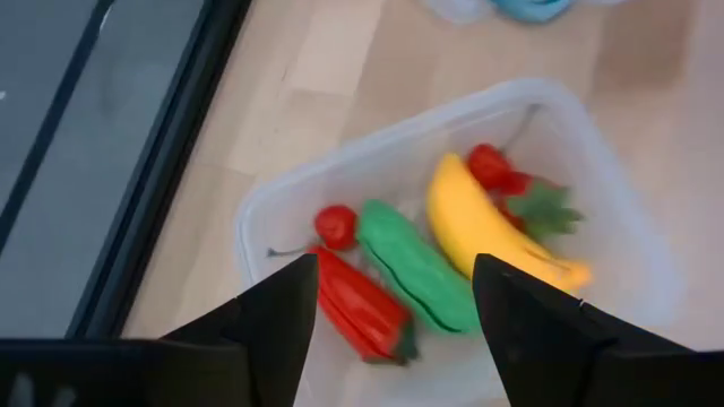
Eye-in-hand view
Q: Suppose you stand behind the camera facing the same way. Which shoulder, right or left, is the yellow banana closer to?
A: right
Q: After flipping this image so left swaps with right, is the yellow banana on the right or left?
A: left
